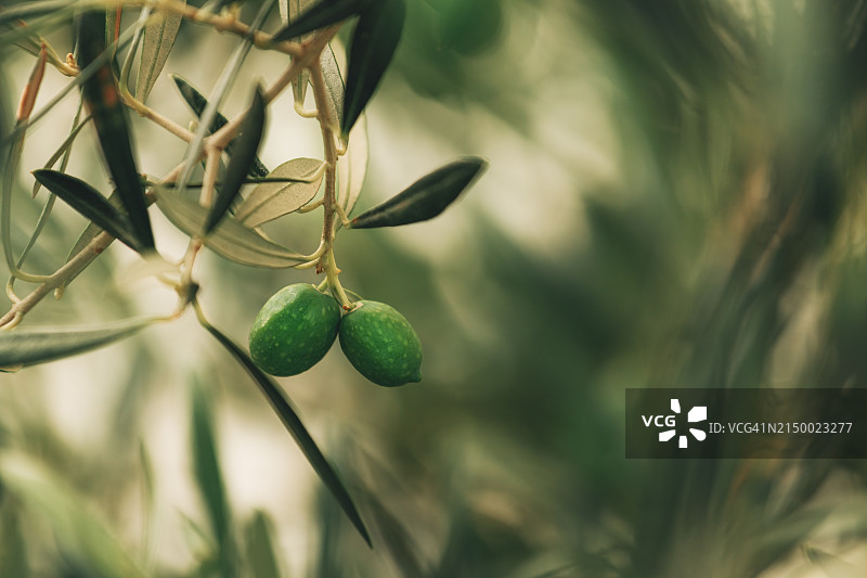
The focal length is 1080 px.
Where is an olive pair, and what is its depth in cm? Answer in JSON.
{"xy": [318, 329], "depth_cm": 26.5}
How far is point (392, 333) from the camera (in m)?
0.267
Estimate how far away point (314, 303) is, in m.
0.265
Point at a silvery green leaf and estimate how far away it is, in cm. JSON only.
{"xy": [225, 234], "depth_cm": 21.6}
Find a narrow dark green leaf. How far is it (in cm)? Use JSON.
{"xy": [113, 126], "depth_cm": 20.4}
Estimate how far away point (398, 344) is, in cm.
26.9
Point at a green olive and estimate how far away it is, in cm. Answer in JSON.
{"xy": [294, 330], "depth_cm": 26.1}
